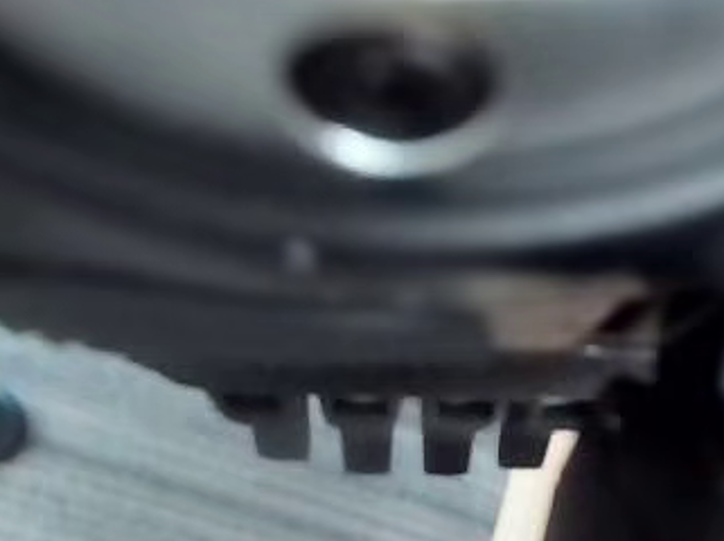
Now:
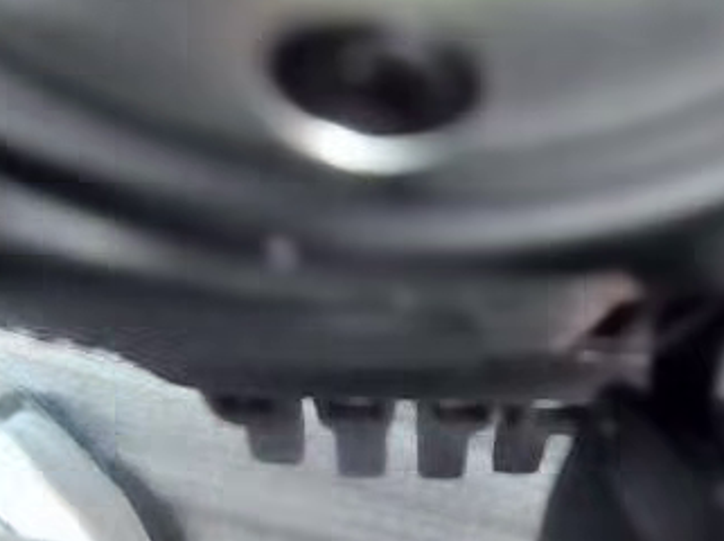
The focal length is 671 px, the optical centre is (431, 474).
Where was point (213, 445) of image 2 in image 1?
[120, 392]
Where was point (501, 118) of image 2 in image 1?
moved
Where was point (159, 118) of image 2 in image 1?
moved
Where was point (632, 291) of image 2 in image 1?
on the gripper
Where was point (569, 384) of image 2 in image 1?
on the gripper
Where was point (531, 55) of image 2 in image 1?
moved
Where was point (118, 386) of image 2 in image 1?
hidden
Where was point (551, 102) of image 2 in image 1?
moved
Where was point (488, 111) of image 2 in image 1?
moved
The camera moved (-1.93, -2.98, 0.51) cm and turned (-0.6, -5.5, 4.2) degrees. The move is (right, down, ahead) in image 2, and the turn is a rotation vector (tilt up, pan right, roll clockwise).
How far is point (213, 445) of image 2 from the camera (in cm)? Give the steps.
Match in image 1: (120, 392)
Lens distortion: small
With the camera's turn undone = (120, 392) rotated by (0.6, 5.5, -4.2) degrees = (190, 408)
Shift in y = 408 − 445 = -37 px
Pixels from centre = 408 − 474 = -66 px
Depth = (focal length × move down − pixels from centre × move ahead) ÷ shift = (671 × (-2.98) − (-66) × 0.51) ÷ (-37) = (-1999.58 − (-33.66)) ÷ (-37) = -1965.92 ÷ (-37) = 53.1 cm
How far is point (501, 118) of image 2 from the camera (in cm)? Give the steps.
Match in image 1: it moved, so can't triangulate
Depth by eye ≈ 4.5 cm
